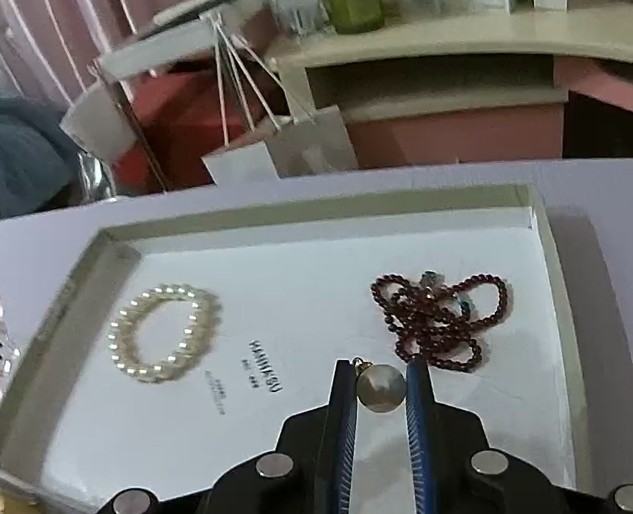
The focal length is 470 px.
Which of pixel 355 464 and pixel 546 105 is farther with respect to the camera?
pixel 546 105

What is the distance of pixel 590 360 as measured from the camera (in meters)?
0.179

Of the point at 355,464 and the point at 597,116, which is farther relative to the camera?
the point at 597,116

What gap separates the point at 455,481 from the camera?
0.074 metres

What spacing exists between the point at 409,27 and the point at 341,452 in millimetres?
609

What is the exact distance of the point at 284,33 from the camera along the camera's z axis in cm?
63.2

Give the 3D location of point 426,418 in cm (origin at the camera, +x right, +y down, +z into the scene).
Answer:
(2.2, 3.4, 9.2)

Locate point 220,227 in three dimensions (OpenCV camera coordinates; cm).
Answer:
(-6.2, -1.9, 29.9)

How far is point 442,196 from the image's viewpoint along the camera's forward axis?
24.9 cm

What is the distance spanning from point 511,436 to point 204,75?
758 mm

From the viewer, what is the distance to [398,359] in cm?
21.0

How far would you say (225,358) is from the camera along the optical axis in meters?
0.240

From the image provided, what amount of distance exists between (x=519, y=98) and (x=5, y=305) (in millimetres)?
647

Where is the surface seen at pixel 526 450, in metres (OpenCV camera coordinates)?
(0.081, 0.078, 0.161)

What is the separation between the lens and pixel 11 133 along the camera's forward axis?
0.935 meters

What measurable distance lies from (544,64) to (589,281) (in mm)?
506

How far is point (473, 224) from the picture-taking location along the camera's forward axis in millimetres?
249

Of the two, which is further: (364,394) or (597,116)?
(597,116)

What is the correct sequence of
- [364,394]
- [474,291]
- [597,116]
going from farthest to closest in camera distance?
[597,116] > [474,291] > [364,394]

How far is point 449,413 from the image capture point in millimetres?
94

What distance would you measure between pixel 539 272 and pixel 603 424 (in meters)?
0.086

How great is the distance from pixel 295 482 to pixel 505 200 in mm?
206

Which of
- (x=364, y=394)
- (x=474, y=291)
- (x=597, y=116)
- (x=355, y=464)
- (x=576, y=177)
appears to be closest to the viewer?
(x=364, y=394)
